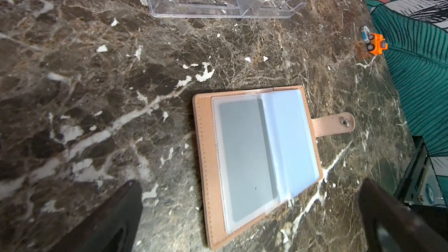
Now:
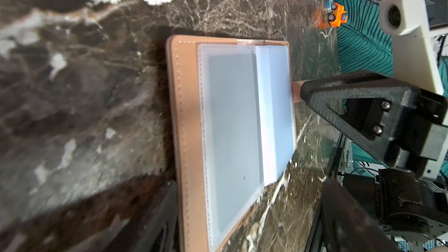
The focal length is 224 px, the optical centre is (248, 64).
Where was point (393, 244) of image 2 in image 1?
on the gripper
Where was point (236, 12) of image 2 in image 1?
[255, 71]
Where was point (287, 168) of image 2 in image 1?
[322, 186]
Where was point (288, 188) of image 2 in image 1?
[326, 204]
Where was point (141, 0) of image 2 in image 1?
[196, 80]
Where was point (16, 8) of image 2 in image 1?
[152, 96]
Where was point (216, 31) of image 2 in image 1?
[241, 87]
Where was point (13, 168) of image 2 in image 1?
[153, 156]
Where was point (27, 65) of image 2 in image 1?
[156, 117]
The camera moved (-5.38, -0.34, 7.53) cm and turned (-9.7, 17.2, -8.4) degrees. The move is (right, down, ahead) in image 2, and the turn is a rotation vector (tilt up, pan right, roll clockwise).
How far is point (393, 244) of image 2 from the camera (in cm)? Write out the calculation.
Match in image 1: it moves with the camera, so can't triangulate
Depth by eye ≈ 6.2 cm
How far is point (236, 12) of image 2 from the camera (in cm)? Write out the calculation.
Match in image 1: (255, 71)
Lens distortion: small
Corrected for the turn = (255, 71) rotated by (9.7, -17.2, 8.4) degrees = (188, 28)
Shift in x = 188 - 236 = -48 px
Pixels from centre = 188 - 248 = -60 px
Depth = (focal length × move right - pixels from centre × move ahead) / shift = (224 × (-5.38) - (-60) × 7.53) / (-48) = (-1205.12 - (-451.8)) / (-48) = -753.32 / (-48) = 15.7 cm
